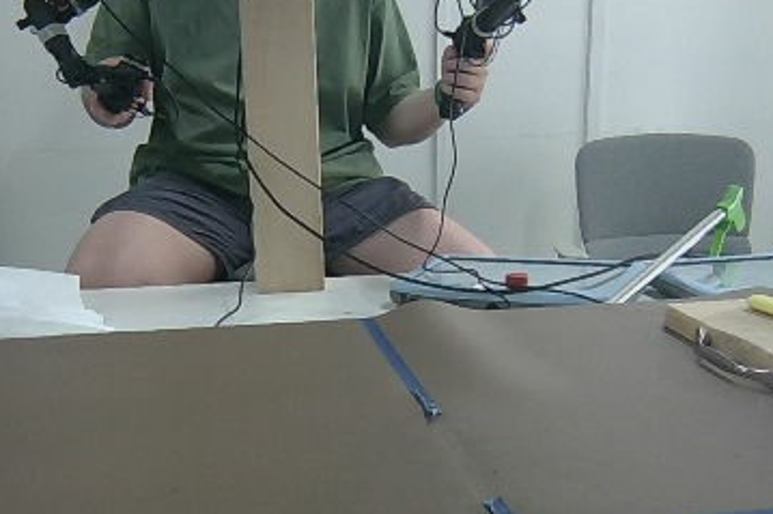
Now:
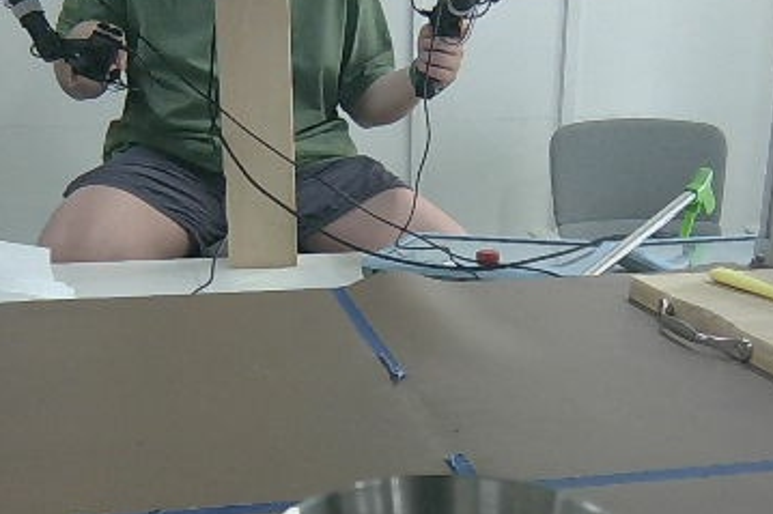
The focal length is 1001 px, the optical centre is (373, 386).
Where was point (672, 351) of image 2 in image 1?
[712, 384]
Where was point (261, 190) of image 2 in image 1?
[288, 214]
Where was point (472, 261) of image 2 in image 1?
[501, 284]
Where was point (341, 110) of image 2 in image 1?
[366, 131]
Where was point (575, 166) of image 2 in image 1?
[602, 183]
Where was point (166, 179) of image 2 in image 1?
[193, 203]
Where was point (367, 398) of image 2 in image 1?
[402, 438]
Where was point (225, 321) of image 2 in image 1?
[255, 355]
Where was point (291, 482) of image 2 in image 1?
out of view
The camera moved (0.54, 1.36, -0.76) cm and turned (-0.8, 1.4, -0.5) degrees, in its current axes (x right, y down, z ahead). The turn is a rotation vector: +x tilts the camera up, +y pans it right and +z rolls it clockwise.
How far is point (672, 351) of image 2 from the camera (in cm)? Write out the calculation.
Match in image 1: (712, 384)
Lens distortion: small
With the camera's turn undone = (712, 384) rotated by (0.8, -1.4, 0.5) degrees = (685, 373)
Parallax in y = 373 - 351 = 22 px
Pixels from centre = 373 - 386 = -13 px
Depth = (focal length * move down - pixels from centre * move ahead) / parallax = (1001 * 1.36 - (-13) * (-0.76)) / 22 = (1361.36 - 9.88) / 22 = 1351.48 / 22 = 61.4 cm
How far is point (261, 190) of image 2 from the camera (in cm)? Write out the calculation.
Match in image 1: (288, 214)
Lens distortion: small
With the camera's turn undone = (288, 214) rotated by (0.8, -1.4, 0.5) degrees = (265, 198)
Parallax in y = 198 - 190 = 8 px, too small to triangulate
Depth ~ 129.3 cm
